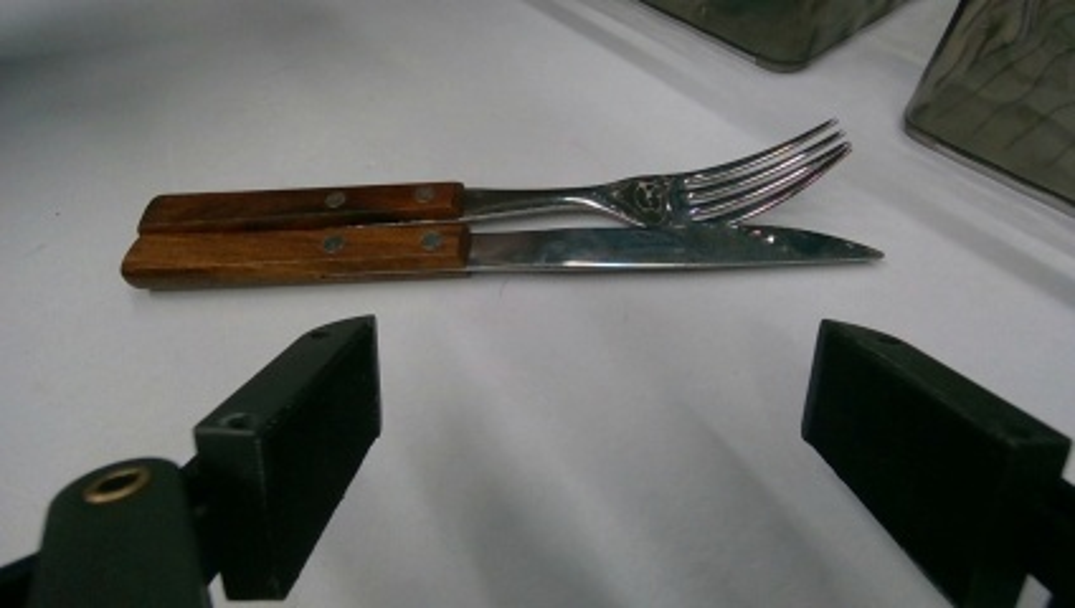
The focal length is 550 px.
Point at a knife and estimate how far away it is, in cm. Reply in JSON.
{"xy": [176, 259], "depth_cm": 14.9}
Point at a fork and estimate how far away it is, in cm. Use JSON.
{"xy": [733, 191], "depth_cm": 15.3}
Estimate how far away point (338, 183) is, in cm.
17.8
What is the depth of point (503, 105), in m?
0.19
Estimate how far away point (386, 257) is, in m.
0.14
